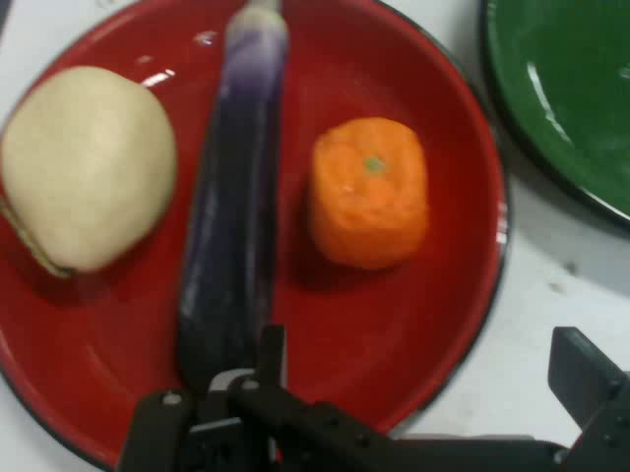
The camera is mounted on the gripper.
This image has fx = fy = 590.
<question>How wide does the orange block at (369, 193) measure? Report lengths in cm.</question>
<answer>Approx. 4.9 cm.</answer>
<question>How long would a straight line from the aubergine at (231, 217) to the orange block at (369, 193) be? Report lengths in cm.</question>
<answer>Approx. 6.0 cm.</answer>
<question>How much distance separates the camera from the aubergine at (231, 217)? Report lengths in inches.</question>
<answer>Approx. 9.9 in.</answer>
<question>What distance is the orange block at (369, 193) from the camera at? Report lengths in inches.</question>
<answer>Approx. 9.3 in.</answer>
